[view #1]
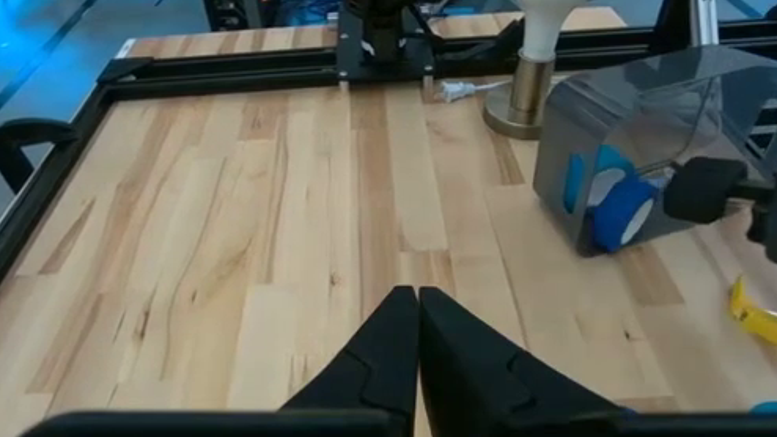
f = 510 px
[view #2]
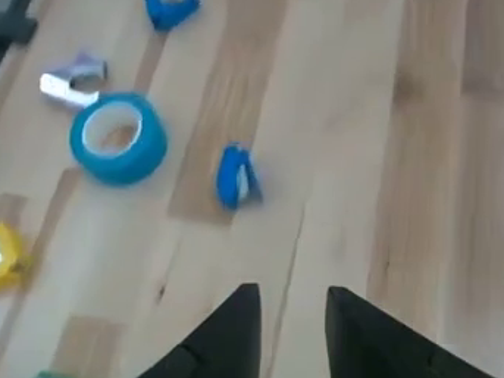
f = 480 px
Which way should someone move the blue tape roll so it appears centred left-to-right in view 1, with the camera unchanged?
Left.
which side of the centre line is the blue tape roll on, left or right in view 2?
Left.
